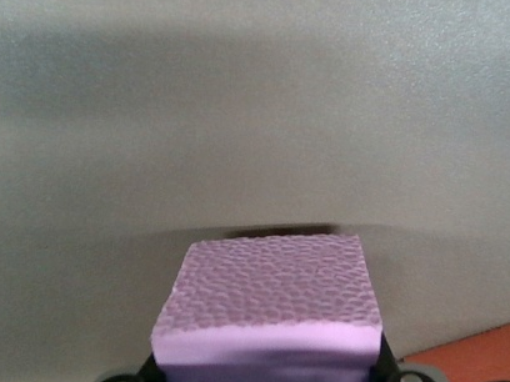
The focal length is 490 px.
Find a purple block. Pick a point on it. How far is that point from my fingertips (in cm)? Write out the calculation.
Where the fingertips would meet: at (277, 333), depth ≈ 16.4 cm
Purple block: at (265, 340), depth ≈ 11.8 cm
Ahead = object depth - fingertip depth = 11.8 - 16.4 = -4.6 cm
Right of the fingertips ≈ 0.0 cm
Down from the fingertips ≈ -1.5 cm
Straight-line distance = √(ahead² + right² + down²) = √((-4.6)² + 0.0² + (-1.5)²) = 4.8 cm
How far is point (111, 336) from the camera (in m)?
0.20
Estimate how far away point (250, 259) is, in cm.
15.5
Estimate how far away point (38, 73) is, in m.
0.17
